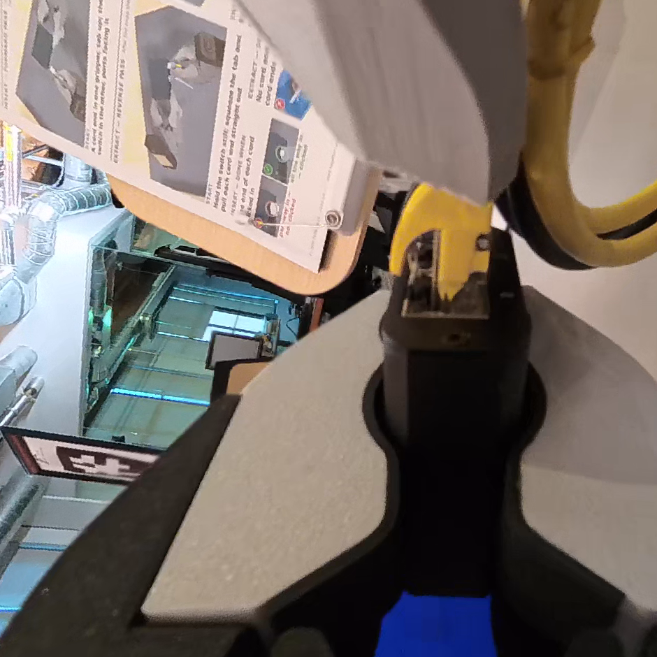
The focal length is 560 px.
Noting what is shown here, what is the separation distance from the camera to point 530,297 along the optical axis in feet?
0.372

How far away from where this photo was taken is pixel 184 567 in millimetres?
72

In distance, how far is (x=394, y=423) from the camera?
8.5 cm

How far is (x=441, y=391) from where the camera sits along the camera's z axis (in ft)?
0.254

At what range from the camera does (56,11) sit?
0.495 metres

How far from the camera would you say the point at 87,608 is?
7.0cm
